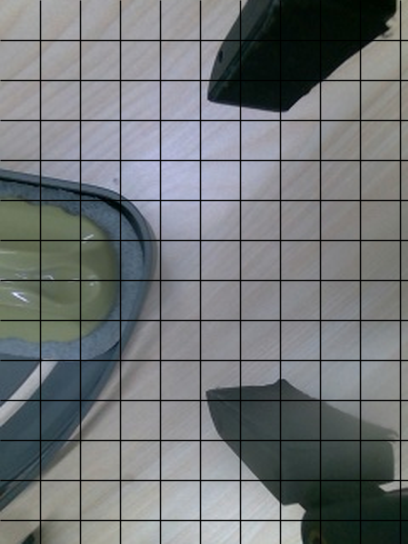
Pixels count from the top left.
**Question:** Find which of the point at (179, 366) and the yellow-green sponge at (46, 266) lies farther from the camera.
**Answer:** point at (179, 366)

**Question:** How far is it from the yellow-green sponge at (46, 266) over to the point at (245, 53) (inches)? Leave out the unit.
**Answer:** 4.5

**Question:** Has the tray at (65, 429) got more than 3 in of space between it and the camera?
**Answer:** Yes

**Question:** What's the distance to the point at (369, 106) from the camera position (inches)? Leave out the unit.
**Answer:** 8.2

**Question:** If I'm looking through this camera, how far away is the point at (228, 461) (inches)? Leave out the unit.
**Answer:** 8.1

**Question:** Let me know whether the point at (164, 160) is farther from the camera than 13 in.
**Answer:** No

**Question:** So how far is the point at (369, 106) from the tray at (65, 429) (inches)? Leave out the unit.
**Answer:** 9.6

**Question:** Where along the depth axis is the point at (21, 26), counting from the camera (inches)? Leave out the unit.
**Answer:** 7.6

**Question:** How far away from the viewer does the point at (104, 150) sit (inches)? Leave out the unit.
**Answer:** 7.8

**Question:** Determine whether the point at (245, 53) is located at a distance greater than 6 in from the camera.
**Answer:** No

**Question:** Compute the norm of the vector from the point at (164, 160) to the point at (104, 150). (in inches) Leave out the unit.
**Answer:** 1.3

